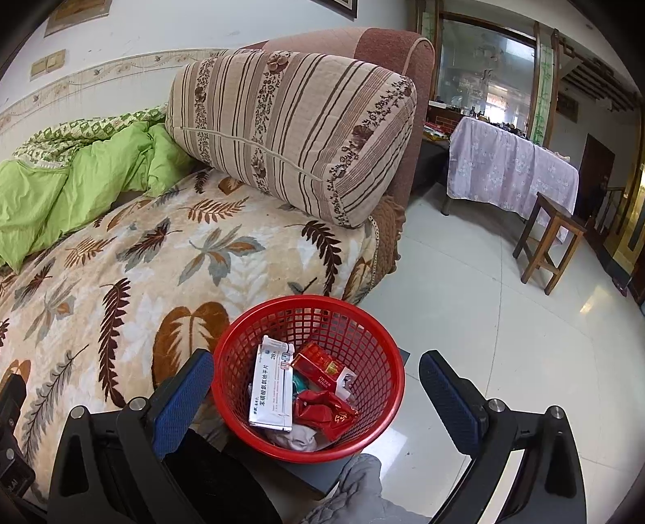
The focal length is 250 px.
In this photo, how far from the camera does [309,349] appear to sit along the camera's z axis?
1.078 ft

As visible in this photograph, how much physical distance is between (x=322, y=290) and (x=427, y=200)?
5.840 feet

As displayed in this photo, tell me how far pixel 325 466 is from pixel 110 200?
869 mm

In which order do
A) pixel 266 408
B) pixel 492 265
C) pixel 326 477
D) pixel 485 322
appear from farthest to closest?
pixel 492 265 > pixel 485 322 > pixel 326 477 > pixel 266 408

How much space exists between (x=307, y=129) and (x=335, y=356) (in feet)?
1.290

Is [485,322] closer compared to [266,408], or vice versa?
[266,408]

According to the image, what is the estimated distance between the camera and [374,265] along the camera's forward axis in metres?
0.596

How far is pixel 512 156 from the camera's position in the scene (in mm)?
1187

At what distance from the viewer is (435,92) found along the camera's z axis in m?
2.405

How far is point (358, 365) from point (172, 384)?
0.300 m

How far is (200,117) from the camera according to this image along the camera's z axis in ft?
1.852

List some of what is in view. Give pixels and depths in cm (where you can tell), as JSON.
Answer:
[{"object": "wooden stool", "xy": [549, 241]}, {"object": "white medicine box", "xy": [270, 391], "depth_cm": 26.7}, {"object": "lilac cloth", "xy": [513, 164], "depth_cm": 121.3}, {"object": "crumpled red wrapper", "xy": [321, 409], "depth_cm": 26.5}, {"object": "red mesh basket", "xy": [362, 322]}, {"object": "red cigarette pack", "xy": [317, 365], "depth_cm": 30.3}]

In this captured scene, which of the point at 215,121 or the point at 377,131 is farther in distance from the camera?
the point at 215,121

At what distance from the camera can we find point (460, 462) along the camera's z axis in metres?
0.451

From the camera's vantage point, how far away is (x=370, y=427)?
204mm

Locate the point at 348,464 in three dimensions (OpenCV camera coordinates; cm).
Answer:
(4.2, 30.8, 28.7)

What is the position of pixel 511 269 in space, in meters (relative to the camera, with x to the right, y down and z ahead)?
(1.168, 0.025, 1.222)

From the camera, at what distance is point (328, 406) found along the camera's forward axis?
27.7cm
